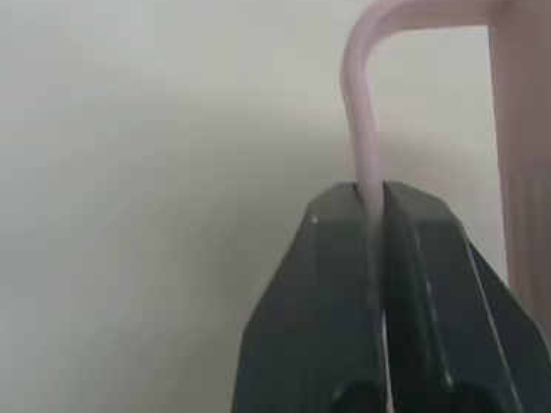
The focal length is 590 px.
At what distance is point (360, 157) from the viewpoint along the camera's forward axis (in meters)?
0.094

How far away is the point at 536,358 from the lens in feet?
0.201

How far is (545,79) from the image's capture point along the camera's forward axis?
0.264 ft

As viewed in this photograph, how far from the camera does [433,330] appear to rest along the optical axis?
6.2 centimetres

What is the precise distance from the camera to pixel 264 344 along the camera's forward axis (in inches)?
2.54

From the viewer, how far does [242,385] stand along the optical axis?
0.207 feet

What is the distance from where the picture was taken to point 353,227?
0.245ft

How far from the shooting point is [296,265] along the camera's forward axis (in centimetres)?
6.9

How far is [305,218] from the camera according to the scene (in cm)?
7.7
